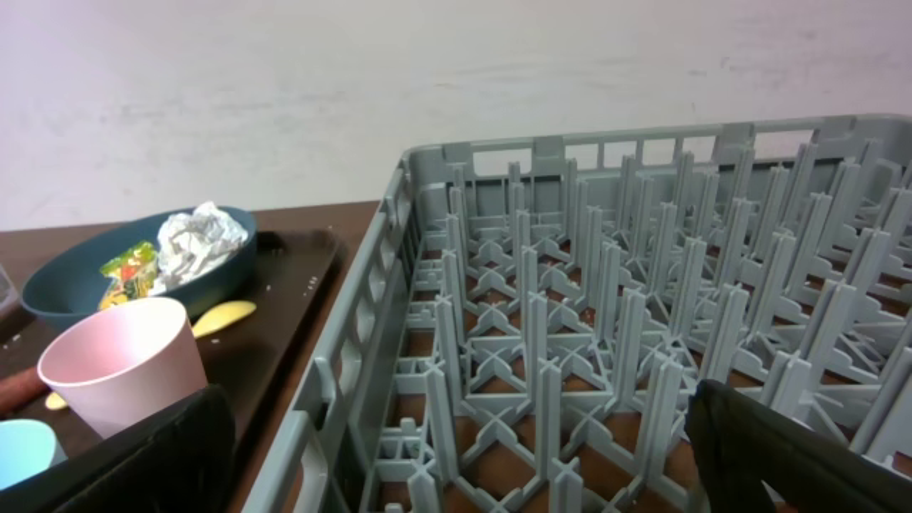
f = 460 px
Distance from the end of the fingers to the dark brown serving tray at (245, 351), please. No need to be exact.
=> ~13 inches
To center the gripper on the spoon at (232, 311), go left or right?
=> Left
Is the separation between the white tissue and the tool tip below 7.8 inches?
=> No
